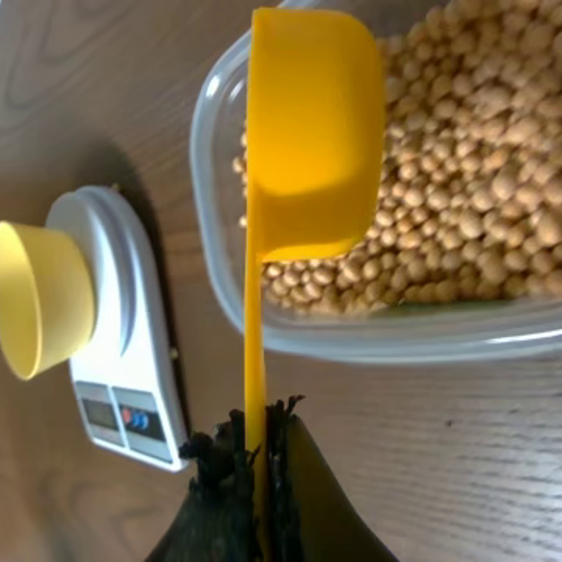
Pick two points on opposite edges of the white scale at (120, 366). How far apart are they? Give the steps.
Physical size ≈ 22.1 cm
Opposite edges: (90, 186), (138, 459)
Size in pixels = √((138 − 90)² + (459 − 186)²) = 277 px
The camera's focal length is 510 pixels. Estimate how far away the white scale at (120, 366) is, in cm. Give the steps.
Distance = focal length × physical size ÷ size in pixels = 510 × 22.1 ÷ 277 = 40.7 cm
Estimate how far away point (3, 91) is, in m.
0.582
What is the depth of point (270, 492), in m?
0.072
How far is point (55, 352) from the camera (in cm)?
35.6
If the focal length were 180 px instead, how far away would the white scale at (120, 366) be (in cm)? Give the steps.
Distance = focal length × physical size ÷ size in pixels = 180 × 22.1 ÷ 277 = 14.4 cm
